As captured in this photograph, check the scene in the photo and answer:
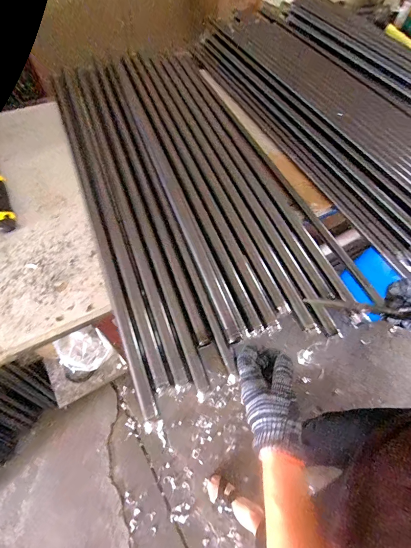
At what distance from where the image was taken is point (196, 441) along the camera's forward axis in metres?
1.087

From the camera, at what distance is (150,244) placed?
49.2 centimetres

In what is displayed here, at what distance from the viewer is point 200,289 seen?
455mm

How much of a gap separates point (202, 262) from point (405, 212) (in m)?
0.407

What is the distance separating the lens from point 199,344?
1.370ft

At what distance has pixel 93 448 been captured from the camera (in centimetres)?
104.6

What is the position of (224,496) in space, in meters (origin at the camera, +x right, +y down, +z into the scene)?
(0.066, 0.762, 0.968)

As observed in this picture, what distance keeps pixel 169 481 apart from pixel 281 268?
95.9 centimetres

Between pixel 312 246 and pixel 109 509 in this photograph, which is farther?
pixel 109 509

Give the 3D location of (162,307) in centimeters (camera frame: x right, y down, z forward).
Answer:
(-6.7, 5.2, 44.1)

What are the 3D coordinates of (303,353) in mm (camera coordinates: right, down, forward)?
(190, 153, 549)

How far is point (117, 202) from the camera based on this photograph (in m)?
0.532

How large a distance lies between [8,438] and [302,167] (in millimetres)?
1263

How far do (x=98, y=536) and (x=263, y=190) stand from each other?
3.982 feet

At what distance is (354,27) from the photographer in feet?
2.655

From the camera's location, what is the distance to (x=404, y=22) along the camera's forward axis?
954 mm

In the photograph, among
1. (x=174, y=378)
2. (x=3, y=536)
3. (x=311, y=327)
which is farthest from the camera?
(x=3, y=536)

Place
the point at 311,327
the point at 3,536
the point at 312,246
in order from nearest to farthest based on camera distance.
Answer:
the point at 311,327
the point at 312,246
the point at 3,536

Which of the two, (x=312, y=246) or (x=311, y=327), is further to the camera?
(x=312, y=246)

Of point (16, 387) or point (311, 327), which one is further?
point (16, 387)

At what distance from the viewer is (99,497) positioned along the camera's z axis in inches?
39.23

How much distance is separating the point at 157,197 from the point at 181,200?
0.048 m

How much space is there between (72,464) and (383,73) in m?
1.536
